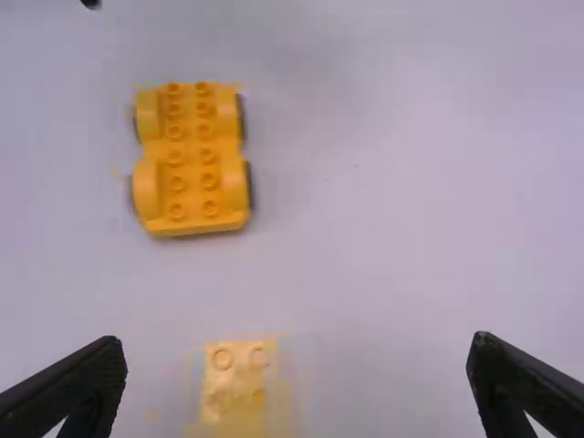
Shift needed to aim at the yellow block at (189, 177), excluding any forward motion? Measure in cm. 5.6 cm left; 1.2 cm up
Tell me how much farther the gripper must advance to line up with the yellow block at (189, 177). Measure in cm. 10.9 cm
